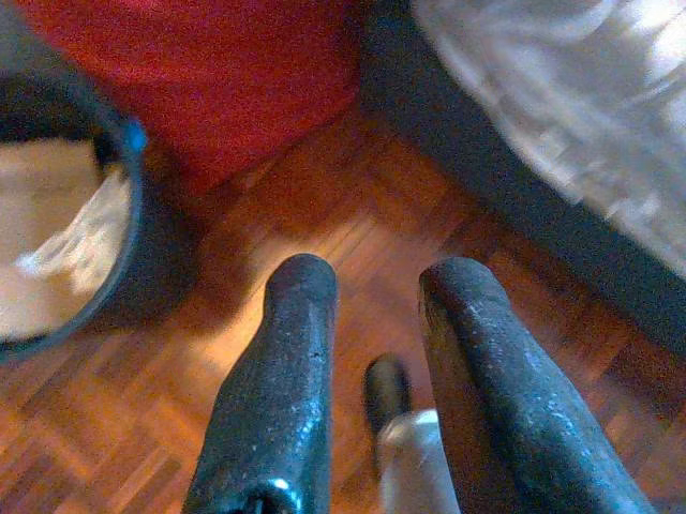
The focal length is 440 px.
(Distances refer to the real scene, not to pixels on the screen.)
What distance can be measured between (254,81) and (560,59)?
1.104ft

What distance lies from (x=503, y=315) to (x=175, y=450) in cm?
69.2

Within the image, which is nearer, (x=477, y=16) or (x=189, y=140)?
(x=477, y=16)

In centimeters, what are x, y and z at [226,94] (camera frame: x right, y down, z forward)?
(-14.0, -19.3, 51.3)

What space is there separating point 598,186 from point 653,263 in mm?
125

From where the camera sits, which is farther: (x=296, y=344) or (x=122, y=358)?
(x=122, y=358)

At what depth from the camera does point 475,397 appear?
0.064 meters

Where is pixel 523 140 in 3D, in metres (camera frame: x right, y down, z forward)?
(0.202, -0.129, 0.477)

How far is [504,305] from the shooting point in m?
0.078

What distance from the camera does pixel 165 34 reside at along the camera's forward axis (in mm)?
407

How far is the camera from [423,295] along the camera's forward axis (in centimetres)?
10.3

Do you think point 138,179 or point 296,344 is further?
point 138,179

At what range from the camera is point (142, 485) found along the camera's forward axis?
0.631 m

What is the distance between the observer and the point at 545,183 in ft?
1.679

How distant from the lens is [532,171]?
50.9cm

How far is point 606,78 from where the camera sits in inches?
14.15

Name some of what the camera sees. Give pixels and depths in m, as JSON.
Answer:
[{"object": "bin", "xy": [64, 215], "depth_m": 0.557}]

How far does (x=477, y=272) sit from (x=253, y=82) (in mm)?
500
